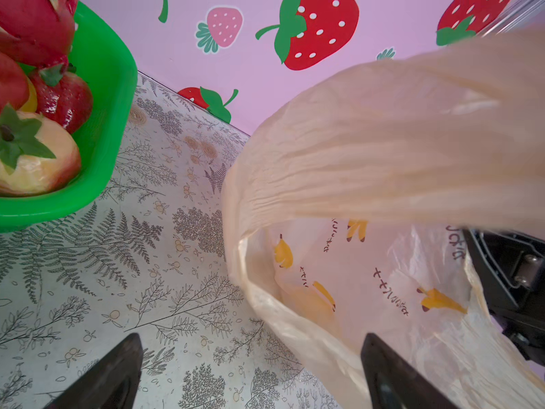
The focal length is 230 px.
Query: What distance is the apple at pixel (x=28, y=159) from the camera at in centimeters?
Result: Around 13.8 centimeters.
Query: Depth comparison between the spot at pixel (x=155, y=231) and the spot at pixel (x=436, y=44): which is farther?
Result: The spot at pixel (x=436, y=44).
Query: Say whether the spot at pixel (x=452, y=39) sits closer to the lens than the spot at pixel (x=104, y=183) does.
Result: No.
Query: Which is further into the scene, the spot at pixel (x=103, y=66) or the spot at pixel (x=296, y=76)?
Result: The spot at pixel (x=296, y=76).
